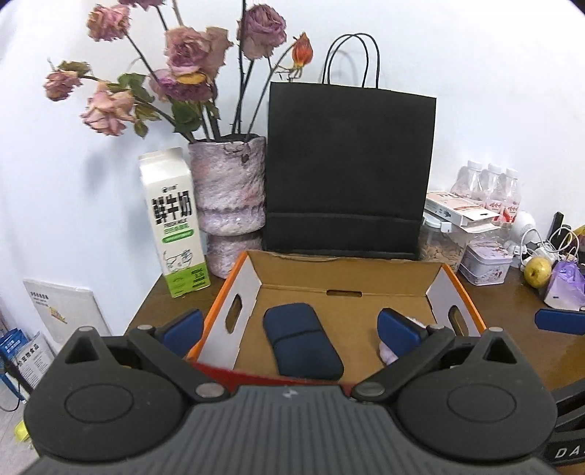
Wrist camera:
Can you estimate how far the open cardboard box at (347, 280) is from the milk carton at (176, 223), in centimetres? Just the number.
Answer:
27.7
What depth does the camera see the black paper bag at (349, 172) at, in centimetres? Just the number.
Answer:
38.6
Of the dark blue pouch at (302, 340) and the open cardboard box at (347, 280), which lies nearer to the camera?
Answer:
dark blue pouch
